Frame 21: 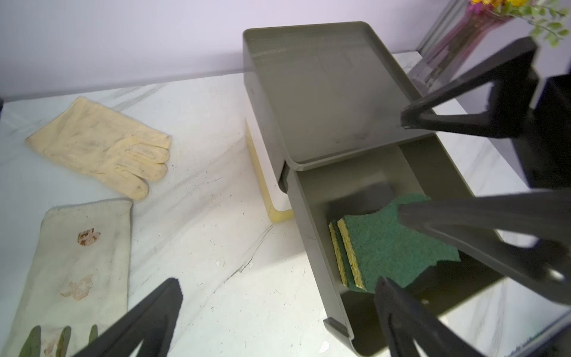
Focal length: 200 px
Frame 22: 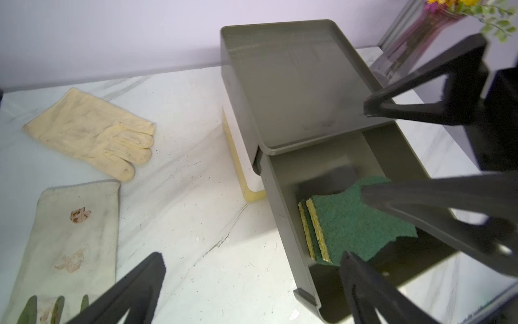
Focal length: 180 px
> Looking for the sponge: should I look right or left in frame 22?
right
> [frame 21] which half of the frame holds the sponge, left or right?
right
